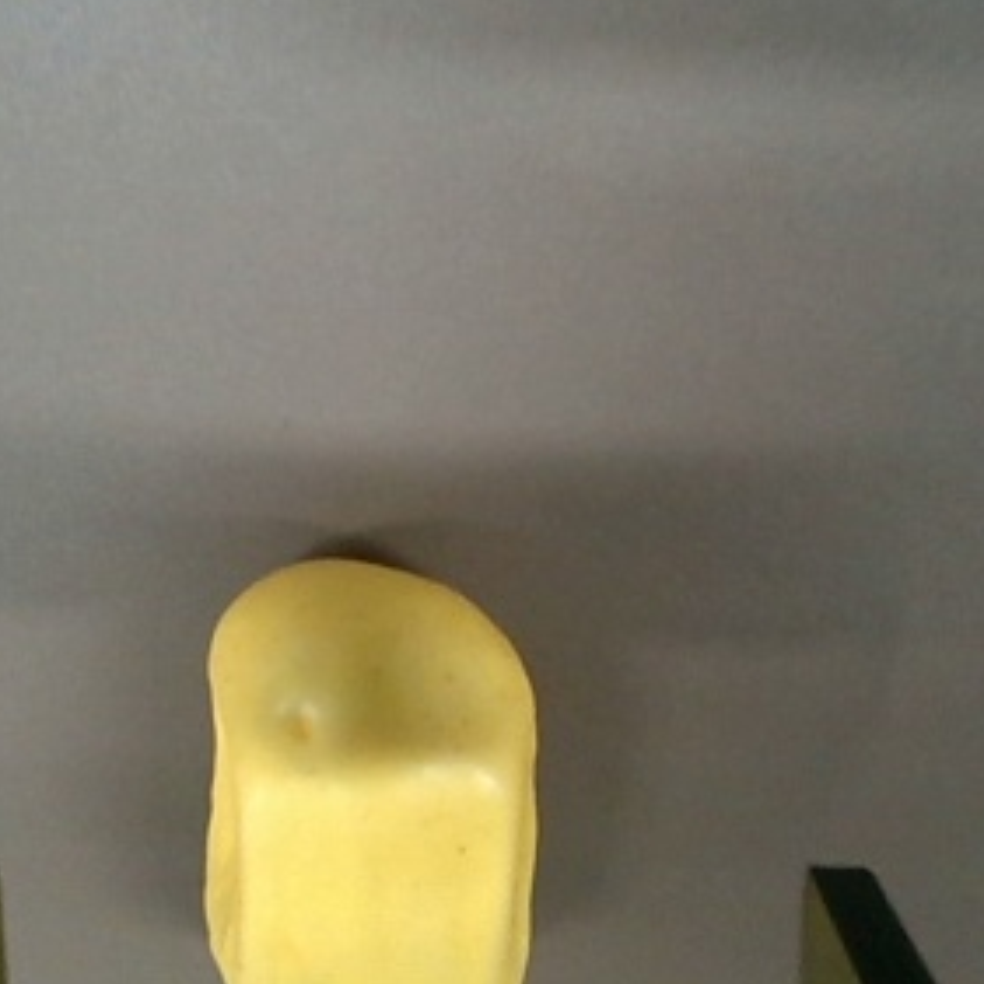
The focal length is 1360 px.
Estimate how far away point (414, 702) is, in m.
0.19
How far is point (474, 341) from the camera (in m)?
0.20
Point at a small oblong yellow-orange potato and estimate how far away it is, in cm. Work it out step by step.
Position in the image: (376, 698)
Opposite edges: (211, 819), (534, 819)
Span in the image = 534 - 211 = 323 px
Actual span: about 4.6 cm
Distance from the camera = focal length * actual span / span in the image = 1360 * 4.6 / 323 = 19.4 cm
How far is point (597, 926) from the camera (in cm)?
24.8
